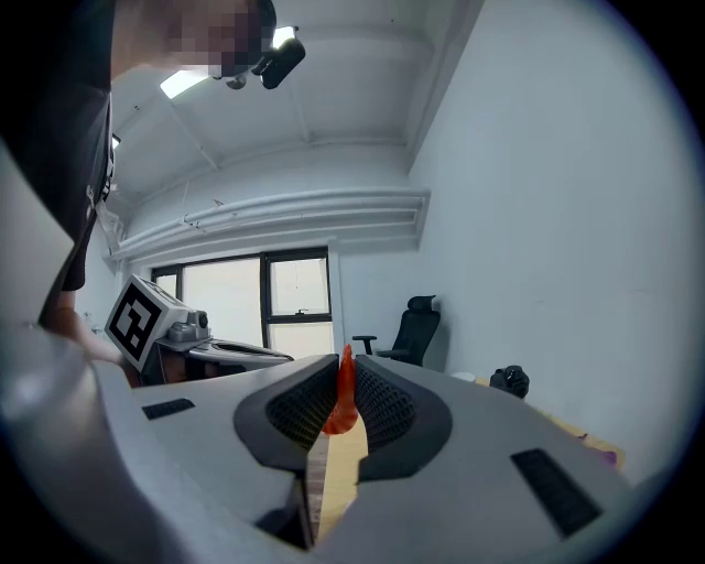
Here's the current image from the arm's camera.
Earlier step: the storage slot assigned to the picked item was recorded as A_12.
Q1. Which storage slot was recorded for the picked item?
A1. Slot A_12.

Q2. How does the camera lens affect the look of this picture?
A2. The wide fisheye lens bends the scene and leaves the corners dark.

Q3. Find the real distance, not the image one, between the shrimp at (340, 397) and the point at (214, 266). Roughly is fine.
A3. 294 centimeters

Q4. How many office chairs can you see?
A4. One office chair.

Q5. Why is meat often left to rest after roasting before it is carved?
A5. Resting lets the juices settle back through the meat so fewer run out when it is cut.

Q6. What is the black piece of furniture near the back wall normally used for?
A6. It is a chair, normally used for sitting on.

